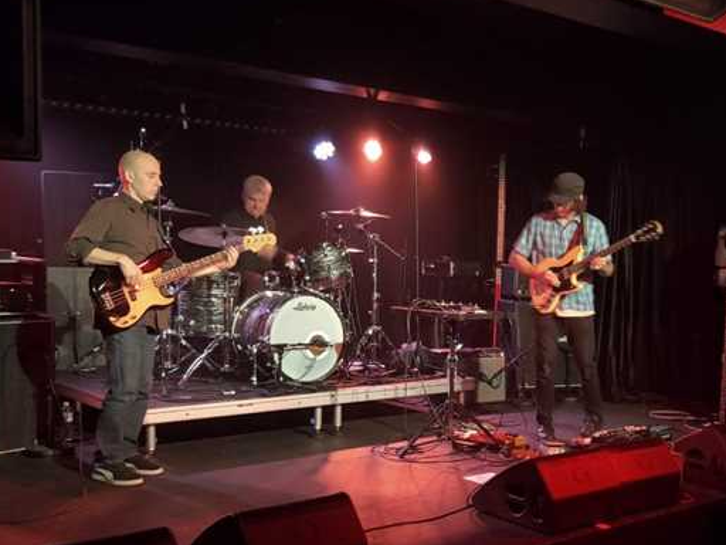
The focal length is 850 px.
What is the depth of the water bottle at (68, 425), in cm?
612.5
